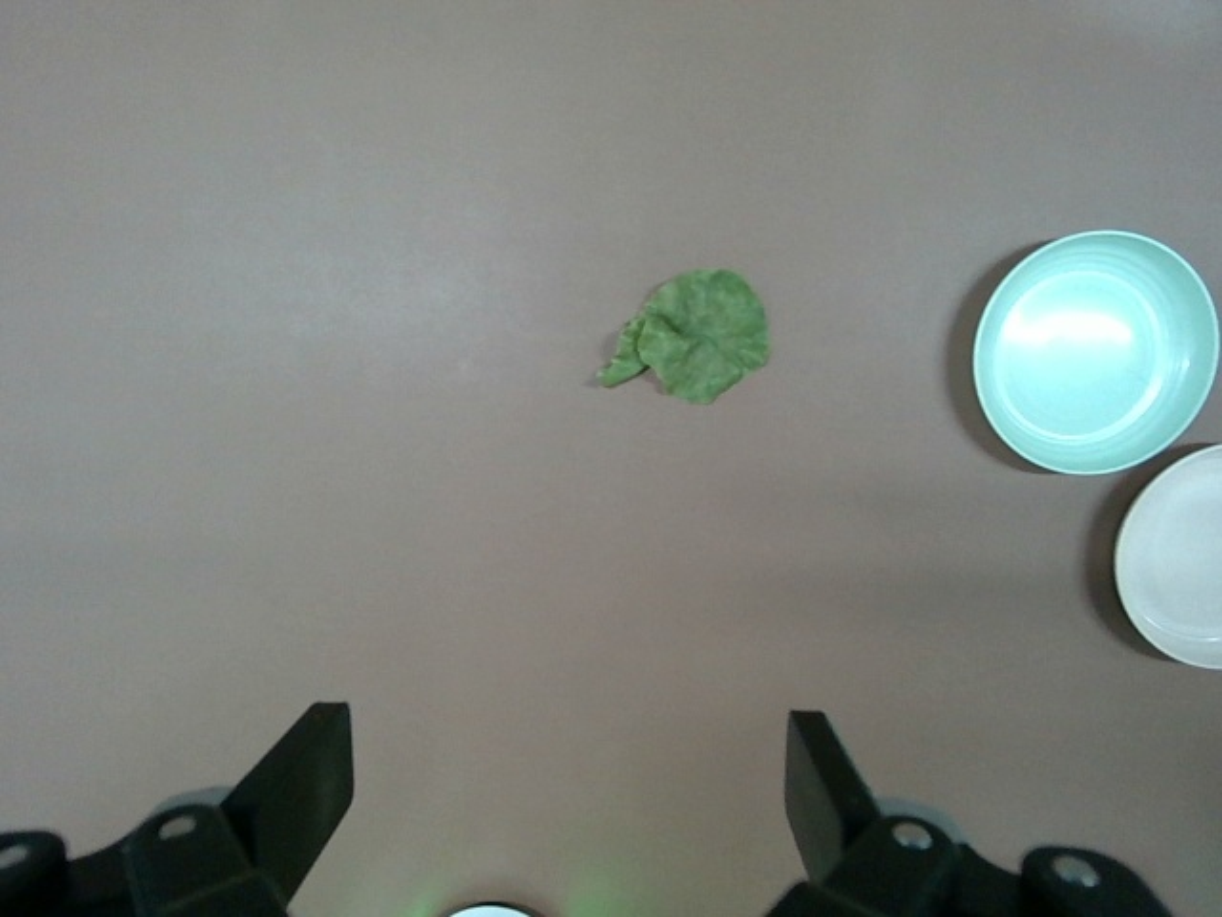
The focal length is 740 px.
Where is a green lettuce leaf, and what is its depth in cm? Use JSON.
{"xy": [697, 335], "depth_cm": 62.2}
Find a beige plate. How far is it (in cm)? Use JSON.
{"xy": [1175, 562], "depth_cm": 63.7}
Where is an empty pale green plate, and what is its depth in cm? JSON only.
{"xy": [1093, 348], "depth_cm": 61.9}
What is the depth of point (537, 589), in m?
0.665
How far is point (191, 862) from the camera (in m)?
0.099
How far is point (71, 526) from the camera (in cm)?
66.7
